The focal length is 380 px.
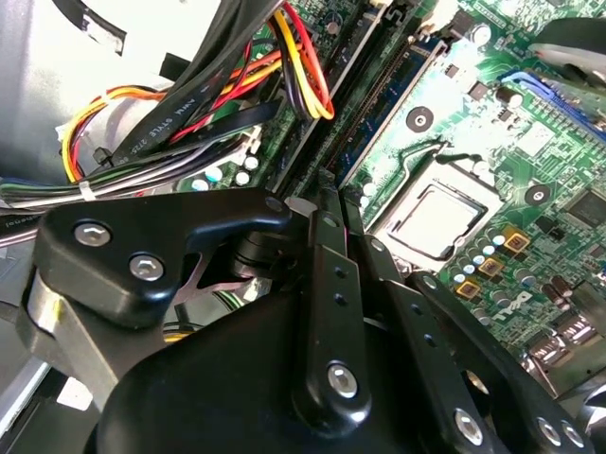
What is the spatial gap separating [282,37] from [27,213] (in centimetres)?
9.0

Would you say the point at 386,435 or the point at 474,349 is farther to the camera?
the point at 474,349

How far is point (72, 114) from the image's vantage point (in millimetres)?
183

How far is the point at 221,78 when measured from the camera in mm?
99

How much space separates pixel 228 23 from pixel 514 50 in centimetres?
12.1

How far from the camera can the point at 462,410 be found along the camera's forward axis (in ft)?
0.223

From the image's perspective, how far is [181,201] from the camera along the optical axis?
9.3 cm

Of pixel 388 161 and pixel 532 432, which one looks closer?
pixel 532 432

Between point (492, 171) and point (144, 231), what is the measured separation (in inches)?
6.26

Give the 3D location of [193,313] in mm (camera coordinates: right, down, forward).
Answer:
(-69, 57, 241)

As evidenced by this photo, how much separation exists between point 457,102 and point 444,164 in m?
0.027

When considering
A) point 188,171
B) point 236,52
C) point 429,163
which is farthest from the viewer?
point 429,163

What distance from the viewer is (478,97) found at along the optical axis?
0.518ft

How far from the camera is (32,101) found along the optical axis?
17.9cm

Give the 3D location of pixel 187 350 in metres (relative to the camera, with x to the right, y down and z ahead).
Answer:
(-0.020, 0.021, 0.064)

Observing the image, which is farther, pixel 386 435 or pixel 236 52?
pixel 236 52

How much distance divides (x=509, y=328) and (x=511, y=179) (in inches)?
4.24

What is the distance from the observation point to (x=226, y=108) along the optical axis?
13.0 cm

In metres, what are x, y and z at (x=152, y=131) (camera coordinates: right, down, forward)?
(-0.044, -0.028, 0.111)

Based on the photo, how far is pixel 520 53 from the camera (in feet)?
0.487

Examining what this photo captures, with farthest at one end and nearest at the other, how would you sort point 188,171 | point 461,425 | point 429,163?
point 429,163 → point 188,171 → point 461,425

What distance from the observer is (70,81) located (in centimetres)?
17.5

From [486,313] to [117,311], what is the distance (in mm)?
217
